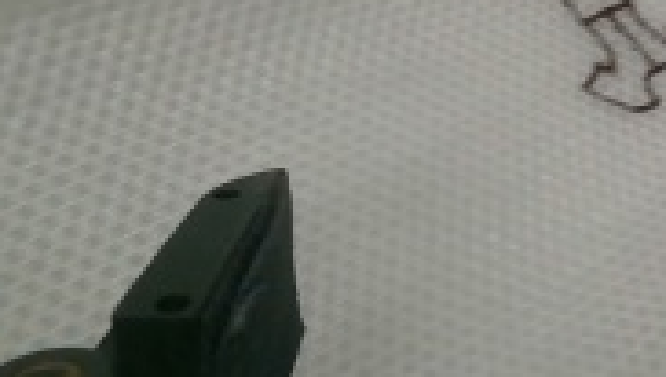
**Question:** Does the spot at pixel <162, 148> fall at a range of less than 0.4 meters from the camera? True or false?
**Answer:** True.

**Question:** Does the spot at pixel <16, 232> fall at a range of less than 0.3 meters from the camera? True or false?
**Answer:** True.

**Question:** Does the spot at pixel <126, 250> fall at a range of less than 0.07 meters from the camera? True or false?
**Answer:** False.

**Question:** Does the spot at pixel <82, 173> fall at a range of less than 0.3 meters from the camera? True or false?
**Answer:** True.

